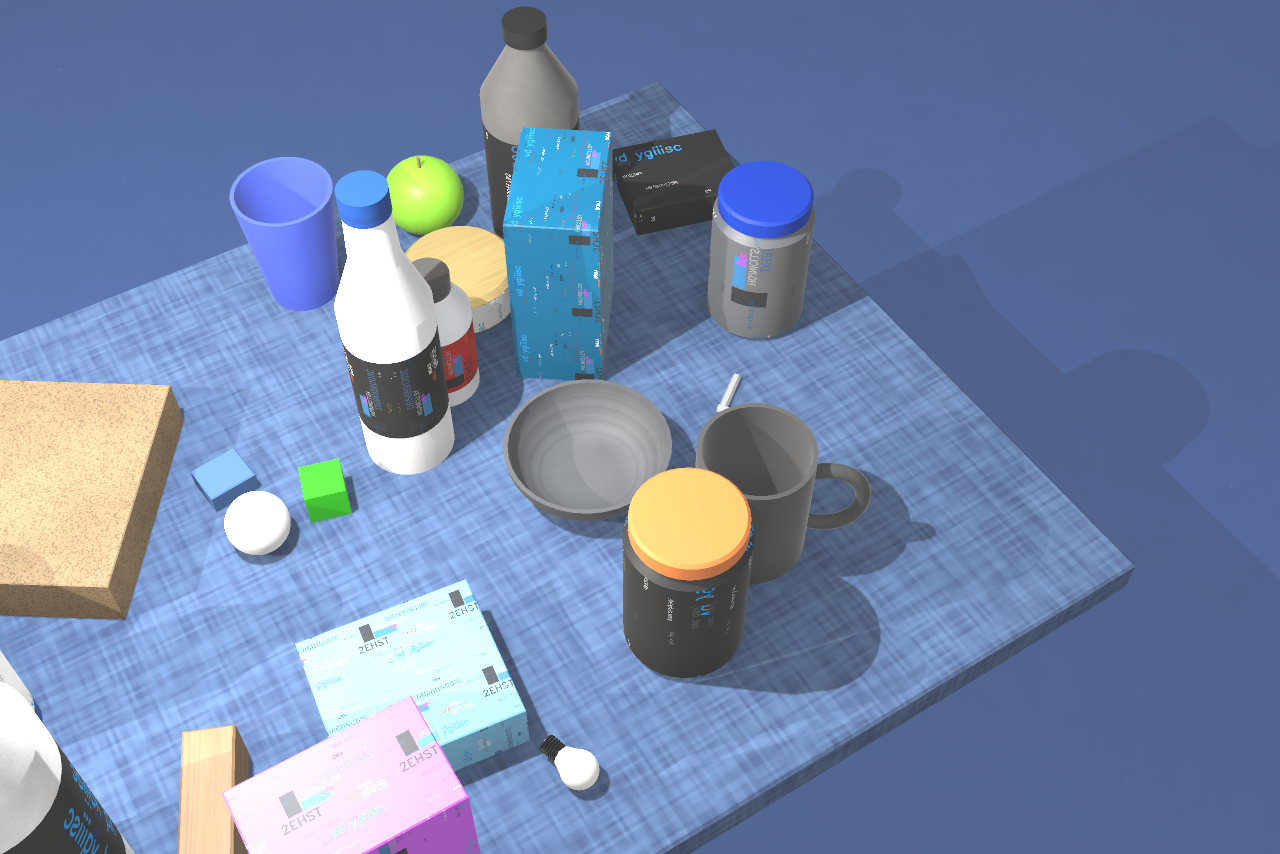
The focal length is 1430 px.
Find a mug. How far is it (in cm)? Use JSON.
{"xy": [774, 466], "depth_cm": 92.7}
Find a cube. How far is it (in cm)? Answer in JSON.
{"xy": [324, 490], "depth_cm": 92.6}
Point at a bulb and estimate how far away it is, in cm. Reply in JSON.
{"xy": [572, 763], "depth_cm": 81.5}
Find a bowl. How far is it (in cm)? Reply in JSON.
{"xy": [586, 448], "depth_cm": 97.7}
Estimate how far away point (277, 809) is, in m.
0.642
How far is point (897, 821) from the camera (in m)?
1.463
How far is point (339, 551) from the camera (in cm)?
92.9
